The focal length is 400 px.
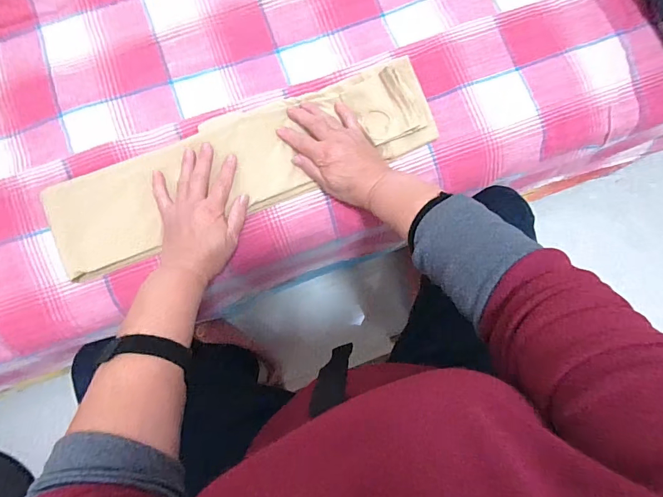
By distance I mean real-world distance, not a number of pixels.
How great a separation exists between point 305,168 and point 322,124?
0.056m

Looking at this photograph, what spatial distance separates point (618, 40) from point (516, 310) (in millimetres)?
465

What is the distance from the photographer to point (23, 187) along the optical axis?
1.601 ft

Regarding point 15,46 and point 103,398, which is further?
point 15,46

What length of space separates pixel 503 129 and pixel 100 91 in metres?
0.517

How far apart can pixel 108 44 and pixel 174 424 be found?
1.584 ft

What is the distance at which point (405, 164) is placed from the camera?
0.508 meters

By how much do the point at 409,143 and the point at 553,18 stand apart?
27.6 centimetres

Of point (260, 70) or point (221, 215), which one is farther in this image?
point (260, 70)

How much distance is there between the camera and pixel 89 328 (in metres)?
0.494

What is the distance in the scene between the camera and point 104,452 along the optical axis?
28.1 cm

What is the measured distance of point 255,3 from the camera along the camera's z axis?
0.535 meters

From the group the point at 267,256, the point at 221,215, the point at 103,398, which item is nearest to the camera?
the point at 103,398

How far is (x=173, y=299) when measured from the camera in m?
0.399

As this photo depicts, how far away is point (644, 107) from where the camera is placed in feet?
1.812

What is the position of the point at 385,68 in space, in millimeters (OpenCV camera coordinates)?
(67, -223, 497)

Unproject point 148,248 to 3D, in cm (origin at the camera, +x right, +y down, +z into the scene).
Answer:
(-21.9, 0.0, 48.1)

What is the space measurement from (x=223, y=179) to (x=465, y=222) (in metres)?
0.273

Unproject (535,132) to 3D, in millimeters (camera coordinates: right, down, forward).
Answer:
(267, -152, 525)

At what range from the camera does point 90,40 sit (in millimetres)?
527

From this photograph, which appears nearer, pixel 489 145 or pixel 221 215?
pixel 221 215

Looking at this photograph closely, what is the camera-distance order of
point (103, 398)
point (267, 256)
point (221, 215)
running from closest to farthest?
point (103, 398) < point (221, 215) < point (267, 256)

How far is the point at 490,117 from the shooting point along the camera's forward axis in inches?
20.14
